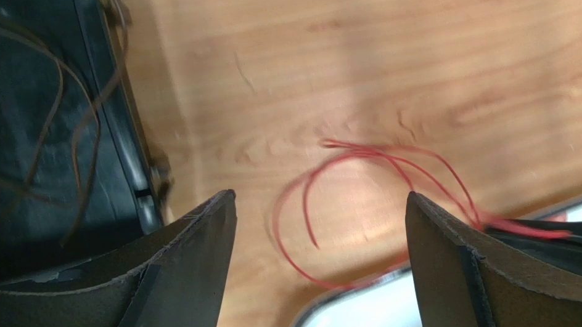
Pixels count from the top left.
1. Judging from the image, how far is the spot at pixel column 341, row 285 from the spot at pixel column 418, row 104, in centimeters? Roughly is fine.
~14 cm
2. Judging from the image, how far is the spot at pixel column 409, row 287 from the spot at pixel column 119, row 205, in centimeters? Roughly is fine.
~21 cm
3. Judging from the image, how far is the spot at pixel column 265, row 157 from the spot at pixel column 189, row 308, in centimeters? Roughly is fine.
~17 cm
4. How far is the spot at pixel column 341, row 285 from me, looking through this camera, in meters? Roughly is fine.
Roughly 0.29 m from the viewpoint.
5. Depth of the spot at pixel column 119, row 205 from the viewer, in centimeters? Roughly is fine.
It's about 25 cm away.
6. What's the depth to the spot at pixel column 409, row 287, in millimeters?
It's about 301 mm away.
